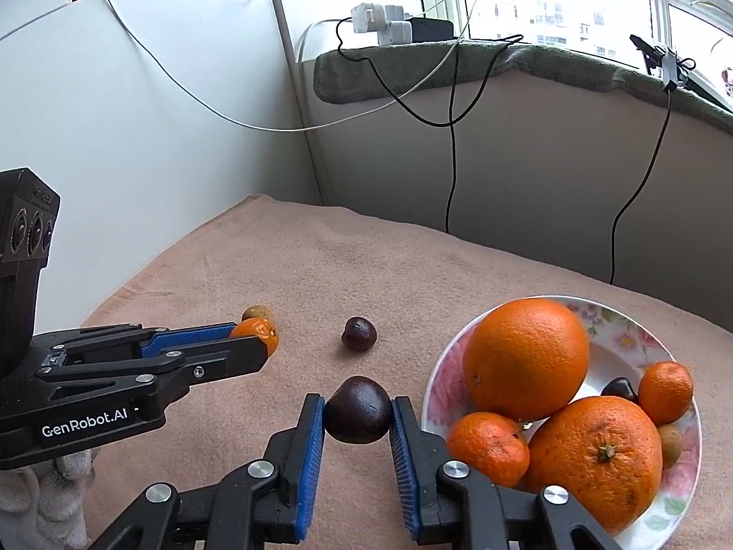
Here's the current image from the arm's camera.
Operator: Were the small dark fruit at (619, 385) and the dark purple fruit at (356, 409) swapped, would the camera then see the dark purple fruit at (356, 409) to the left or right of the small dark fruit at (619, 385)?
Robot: right
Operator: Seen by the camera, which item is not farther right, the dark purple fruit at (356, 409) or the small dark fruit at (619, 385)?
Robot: the dark purple fruit
